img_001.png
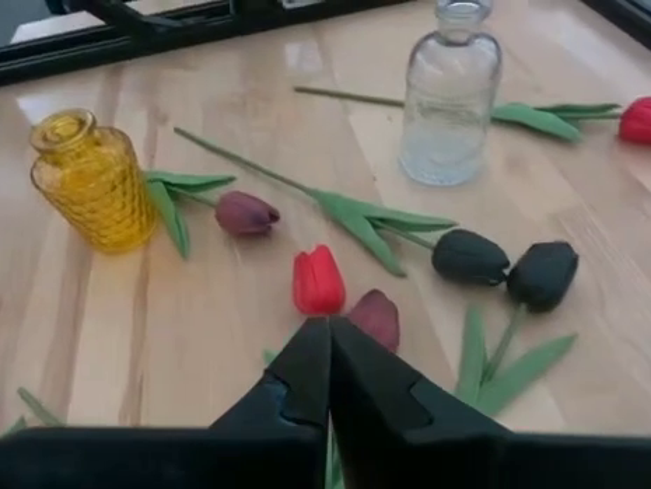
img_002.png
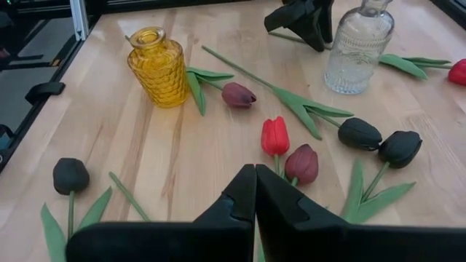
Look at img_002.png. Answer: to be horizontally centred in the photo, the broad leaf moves right.
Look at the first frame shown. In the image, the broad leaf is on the right.
